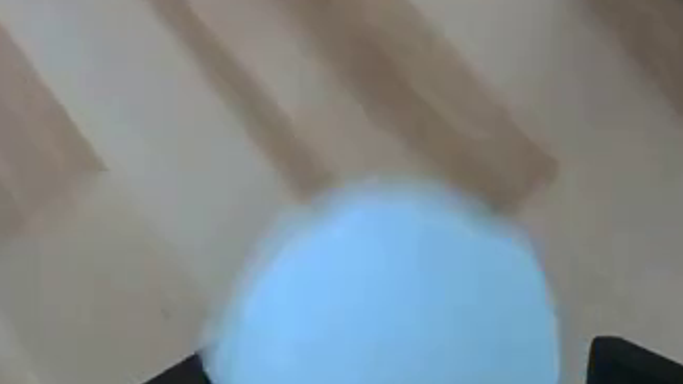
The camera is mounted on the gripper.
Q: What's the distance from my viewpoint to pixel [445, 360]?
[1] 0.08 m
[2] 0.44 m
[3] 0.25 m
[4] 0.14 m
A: 1
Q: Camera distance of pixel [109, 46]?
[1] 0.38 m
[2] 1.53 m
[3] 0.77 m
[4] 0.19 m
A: 4
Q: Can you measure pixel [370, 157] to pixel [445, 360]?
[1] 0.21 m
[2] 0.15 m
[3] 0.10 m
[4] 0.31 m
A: 3
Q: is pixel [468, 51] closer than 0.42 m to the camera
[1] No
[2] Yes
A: 2
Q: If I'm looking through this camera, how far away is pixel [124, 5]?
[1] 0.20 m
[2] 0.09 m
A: 1
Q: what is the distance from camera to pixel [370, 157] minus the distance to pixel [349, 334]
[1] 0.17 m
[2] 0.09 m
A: 2
